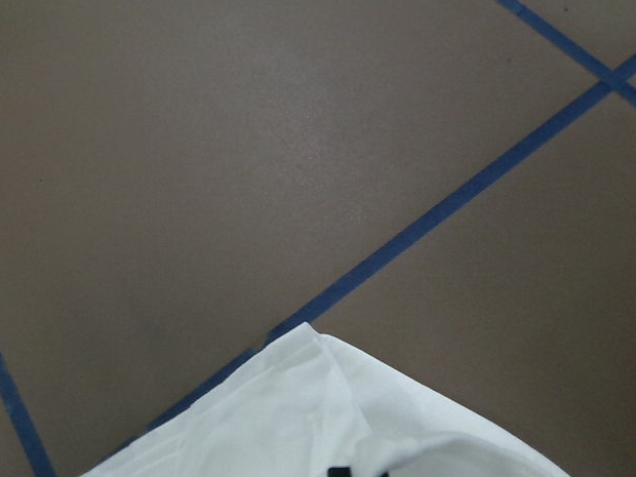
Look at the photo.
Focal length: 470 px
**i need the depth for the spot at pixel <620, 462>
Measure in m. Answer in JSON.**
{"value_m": 0.216}

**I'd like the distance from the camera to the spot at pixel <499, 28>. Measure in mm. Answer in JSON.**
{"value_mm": 312}

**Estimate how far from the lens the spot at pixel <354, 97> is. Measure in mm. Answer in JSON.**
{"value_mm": 307}

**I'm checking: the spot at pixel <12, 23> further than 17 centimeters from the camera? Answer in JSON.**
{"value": true}

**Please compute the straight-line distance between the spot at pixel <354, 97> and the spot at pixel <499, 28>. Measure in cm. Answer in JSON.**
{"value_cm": 10.6}

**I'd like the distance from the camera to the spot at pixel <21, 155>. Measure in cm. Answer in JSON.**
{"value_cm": 32.8}

